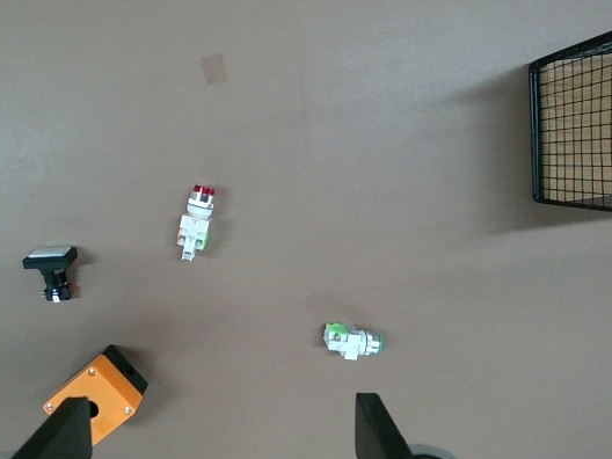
Prompt: does the gripper need to shift right to line up with the orange box at x=114, y=394
(yes/no)
Response: no

Prompt: For this image, determine the depth of the orange box at x=114, y=394. Answer in a sentence.
Response: From where the picture was taken, the orange box at x=114, y=394 is about 48.5 centimeters away.

